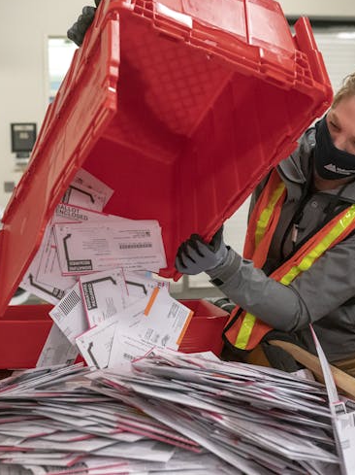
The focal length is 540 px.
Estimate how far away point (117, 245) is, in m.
1.195
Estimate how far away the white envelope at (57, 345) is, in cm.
118.0
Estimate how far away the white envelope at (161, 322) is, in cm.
116.5
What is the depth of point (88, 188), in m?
1.201
